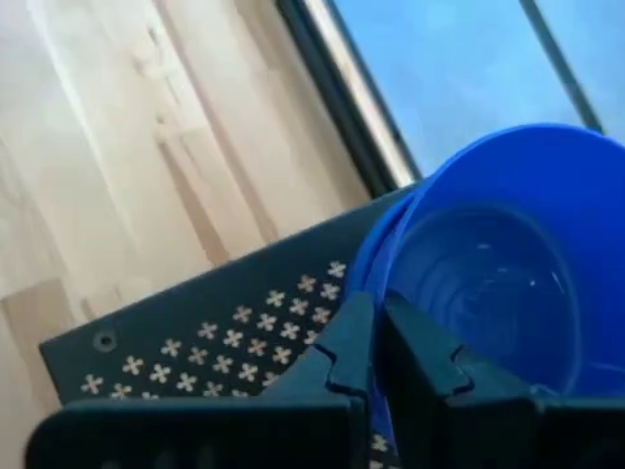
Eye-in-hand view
Prompt: quick check: the point at (x=210, y=378) or the point at (x=322, y=68) closer to cam?
[A] the point at (x=210, y=378)
[B] the point at (x=322, y=68)
Response: [A]

Prompt: Give me the range from the camera to the point at (x=238, y=331).
[A] 2.1 inches
[B] 7.3 inches
[C] 3.9 inches
Response: [B]

Prompt: Which of these is closer to the viewer: the point at (x=610, y=382) or the point at (x=74, y=201)?
[A] the point at (x=610, y=382)
[B] the point at (x=74, y=201)
Response: [A]

